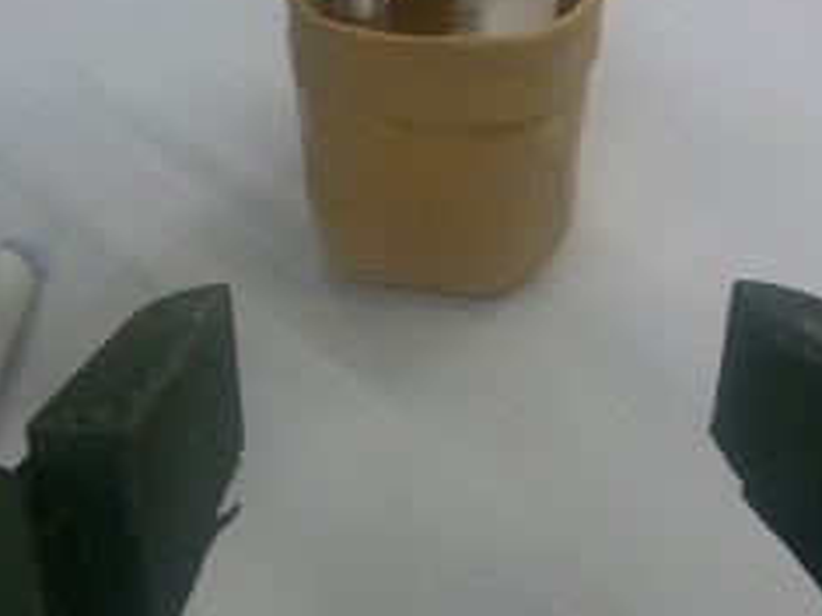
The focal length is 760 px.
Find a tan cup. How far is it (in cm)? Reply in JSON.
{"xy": [438, 117], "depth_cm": 14.8}
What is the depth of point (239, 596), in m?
0.15
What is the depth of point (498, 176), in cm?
16.3
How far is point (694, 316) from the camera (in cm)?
19.7
